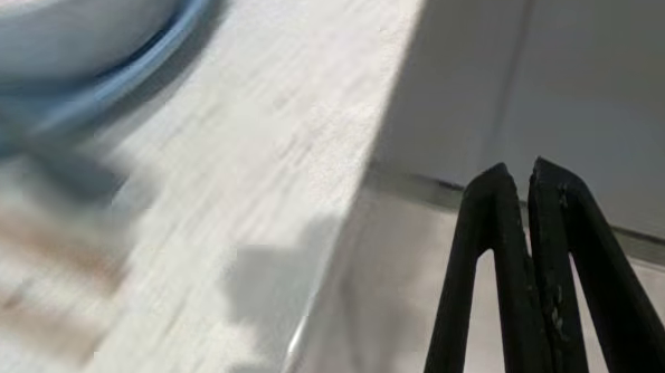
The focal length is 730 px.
(1) Is the silver fork located at (59,166) less than 10 centimeters from the camera? True or false?
Solution: false
(2) Please tell me the depth of the spot at pixel (182,13) as seen from the camera.
Solution: 26.7 centimeters
(3) What is the distance between the camera and the spot at pixel (190,260)?
Solution: 24.4 centimeters
